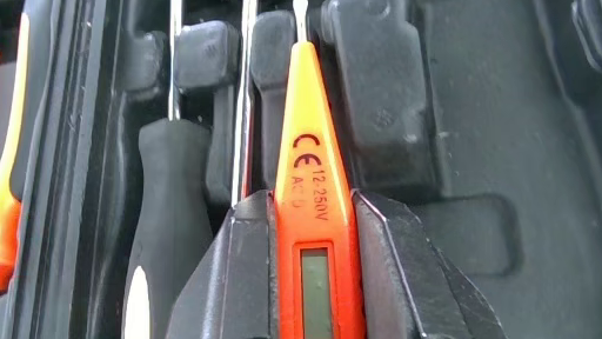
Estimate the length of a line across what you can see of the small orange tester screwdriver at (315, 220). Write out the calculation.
Physical span ~ 1.5 cm
Opposite edges: (277, 221), (354, 220)
Span in the image = sqrt((354 - 277)**2 + (221 - 220)**2) = 77 px
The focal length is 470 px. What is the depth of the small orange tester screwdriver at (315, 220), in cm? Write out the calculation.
Distance from the camera = focal length * physical span / span in the image = 470 * 1.5 / 77 = 9.2 cm
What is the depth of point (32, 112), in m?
0.14
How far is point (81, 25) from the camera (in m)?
0.14
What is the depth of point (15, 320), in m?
0.12
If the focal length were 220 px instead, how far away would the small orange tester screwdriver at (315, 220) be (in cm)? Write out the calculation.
Distance from the camera = focal length * physical span / span in the image = 220 * 1.5 / 77 = 4.3 cm
